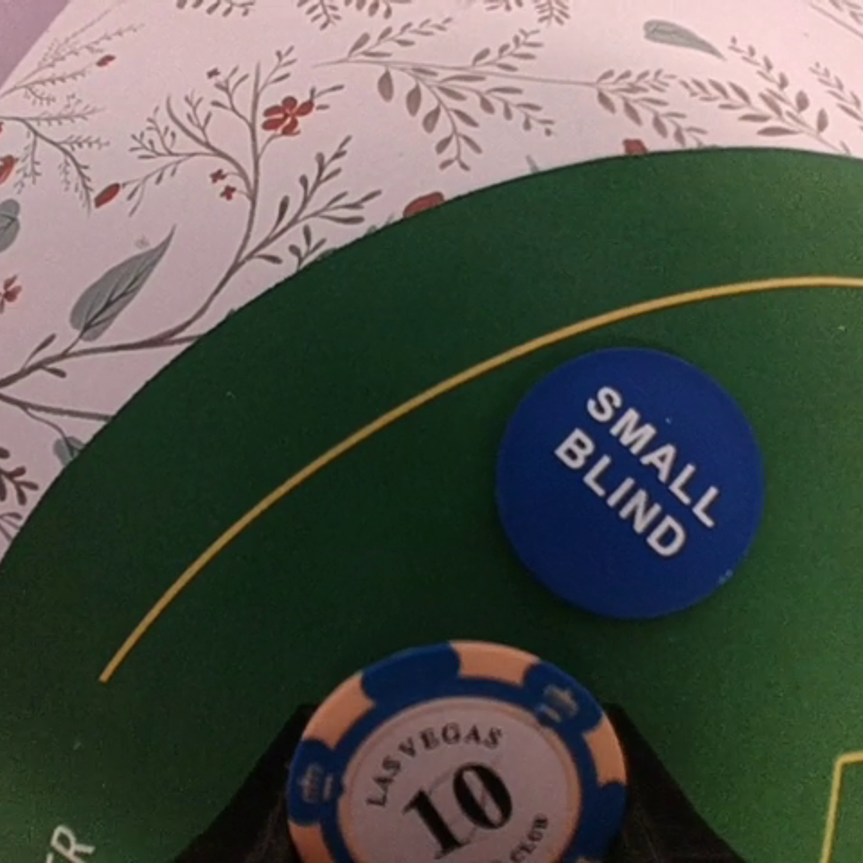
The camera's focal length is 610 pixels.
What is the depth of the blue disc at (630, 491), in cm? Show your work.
Actual span ≈ 4.8 cm
Endpoints: (630, 349), (630, 617)
Span in the image = 617 − 349 = 268 px
Depth = focal length × actual span / span in the image = 610 × 4.8 / 268 = 10.9 cm
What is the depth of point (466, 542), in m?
0.105
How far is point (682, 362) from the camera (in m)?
0.109
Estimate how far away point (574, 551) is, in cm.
10.1
